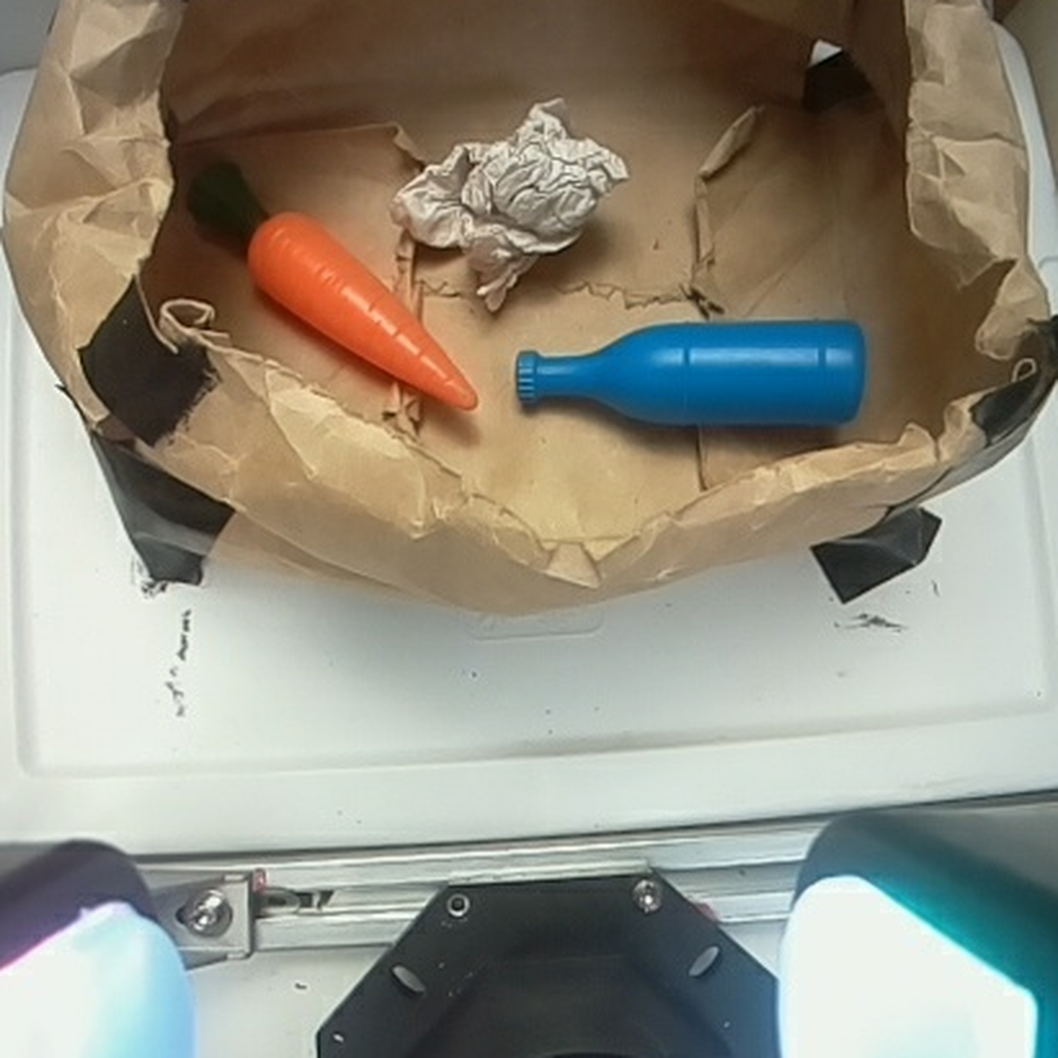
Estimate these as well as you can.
1. To pick up the carrot, how wide is it across? Report lengths in mm. Number only.
26
2. Can you measure the carrot seen at column 352, row 308 to the white bench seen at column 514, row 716? Report lengths in mm. Number only.
144
3. Give the depth of the white bench relative to the camera. Report lengths in mm. Number only.
286
